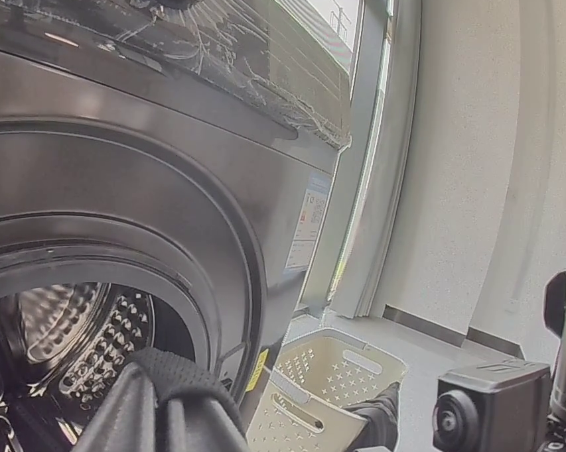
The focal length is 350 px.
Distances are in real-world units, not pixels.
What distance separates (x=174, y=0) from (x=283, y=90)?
0.12 meters

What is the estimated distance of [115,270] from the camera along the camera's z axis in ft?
0.62

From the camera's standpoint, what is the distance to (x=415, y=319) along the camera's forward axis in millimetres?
2468

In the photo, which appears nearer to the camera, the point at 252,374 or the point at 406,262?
the point at 252,374

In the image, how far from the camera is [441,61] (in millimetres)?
2318

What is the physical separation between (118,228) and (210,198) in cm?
7.3

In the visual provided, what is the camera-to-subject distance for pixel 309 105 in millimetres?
304

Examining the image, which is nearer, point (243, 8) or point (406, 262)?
point (243, 8)

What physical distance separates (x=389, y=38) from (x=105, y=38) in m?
2.57

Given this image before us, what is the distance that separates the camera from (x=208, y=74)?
0.20 metres

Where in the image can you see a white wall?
(499, 112)

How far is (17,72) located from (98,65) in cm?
4.1

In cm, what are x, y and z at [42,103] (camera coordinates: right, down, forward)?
(-10.2, -5.4, 11.9)

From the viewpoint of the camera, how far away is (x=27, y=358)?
1.422 feet

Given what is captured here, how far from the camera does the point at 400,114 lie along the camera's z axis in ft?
7.30

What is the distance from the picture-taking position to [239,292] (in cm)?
32.1

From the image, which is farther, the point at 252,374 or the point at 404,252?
the point at 404,252

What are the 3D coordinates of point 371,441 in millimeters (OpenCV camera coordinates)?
(176, 375, 589)
